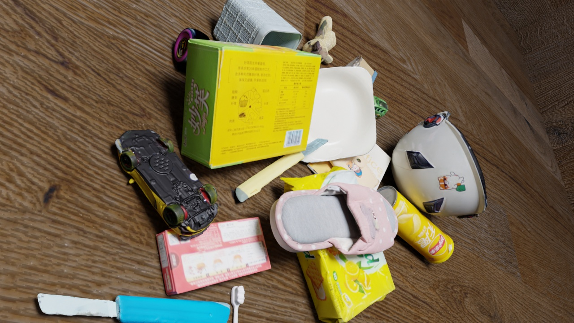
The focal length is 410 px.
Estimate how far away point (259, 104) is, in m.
0.560
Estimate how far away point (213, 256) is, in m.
0.521
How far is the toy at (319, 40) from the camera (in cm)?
89.0
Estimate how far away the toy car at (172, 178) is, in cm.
50.5
